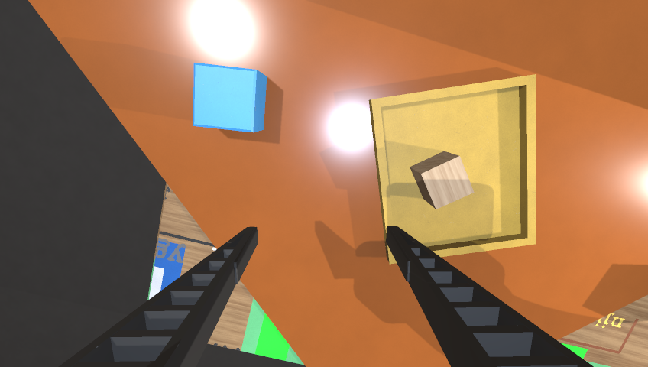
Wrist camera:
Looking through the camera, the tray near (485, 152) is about 24.7 cm away.
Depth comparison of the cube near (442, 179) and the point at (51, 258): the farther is the point at (51, 258).
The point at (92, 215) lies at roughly 117.2 cm from the camera.
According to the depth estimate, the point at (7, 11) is 102.0 cm from the camera.
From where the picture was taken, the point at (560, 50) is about 23.4 cm away.
